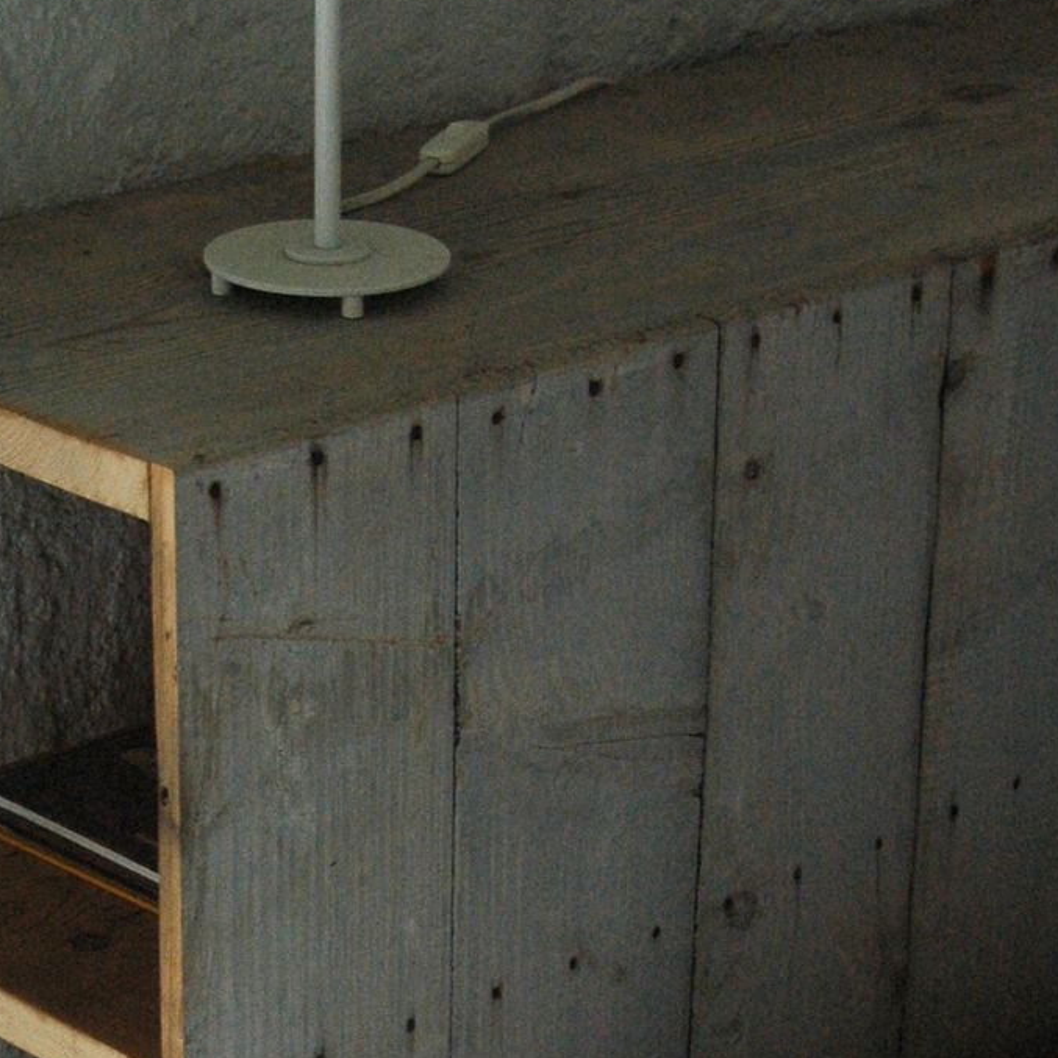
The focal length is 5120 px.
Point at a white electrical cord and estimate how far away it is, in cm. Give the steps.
Position in the image: (463, 144)
Edges: (346, 208), (607, 80)
Span in the image = √((607 - 346)² + (208 - 80)²) = 291 px
True span ≈ 15.3 cm
Distance = focal length × true span / span in the image = 5120 × 15.3 / 291 = 269.2 cm
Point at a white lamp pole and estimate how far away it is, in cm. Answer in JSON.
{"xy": [325, 238], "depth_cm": 248.8}
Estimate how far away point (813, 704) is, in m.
2.521
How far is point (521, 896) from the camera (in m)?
2.434
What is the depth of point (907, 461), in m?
2.507
